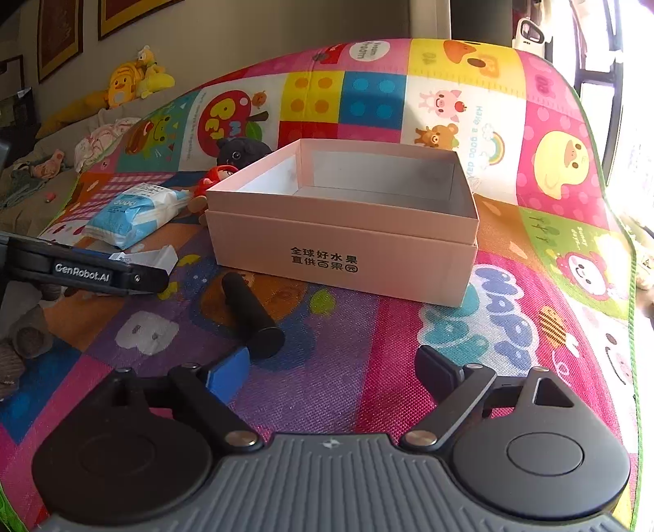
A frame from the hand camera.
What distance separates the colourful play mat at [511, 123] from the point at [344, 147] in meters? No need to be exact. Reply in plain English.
The real-world distance between the colourful play mat at [511, 123] and the point at [344, 147] is approximately 0.29m.
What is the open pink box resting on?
The open pink box is resting on a colourful play mat.
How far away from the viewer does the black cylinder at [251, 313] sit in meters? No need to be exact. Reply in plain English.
The black cylinder at [251, 313] appears at a camera distance of 0.18m.
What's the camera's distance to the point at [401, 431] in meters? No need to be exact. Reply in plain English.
The point at [401, 431] appears at a camera distance of 0.13m.
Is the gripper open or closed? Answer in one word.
Open
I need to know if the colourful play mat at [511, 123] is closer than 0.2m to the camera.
no
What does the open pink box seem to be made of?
It seems to be made of cardboard.
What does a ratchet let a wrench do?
Turn a fastener without being repositioned
